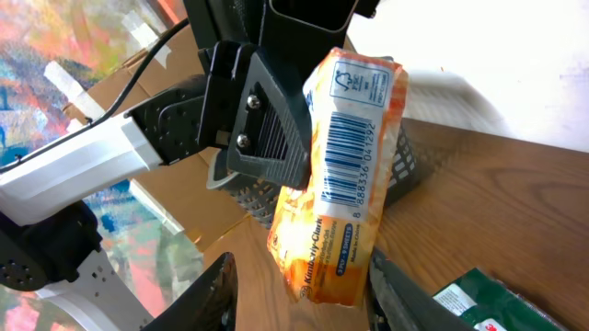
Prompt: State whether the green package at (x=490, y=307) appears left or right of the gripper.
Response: right

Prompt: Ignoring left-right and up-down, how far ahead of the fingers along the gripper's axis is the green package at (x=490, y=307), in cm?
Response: approx. 18.0 centimetres

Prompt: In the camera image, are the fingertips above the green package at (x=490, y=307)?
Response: yes

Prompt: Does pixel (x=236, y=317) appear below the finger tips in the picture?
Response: yes

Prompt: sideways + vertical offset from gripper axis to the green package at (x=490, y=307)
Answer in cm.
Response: 23.6 centimetres right, 23.2 centimetres down

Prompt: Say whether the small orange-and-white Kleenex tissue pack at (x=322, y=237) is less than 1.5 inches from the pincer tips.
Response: yes

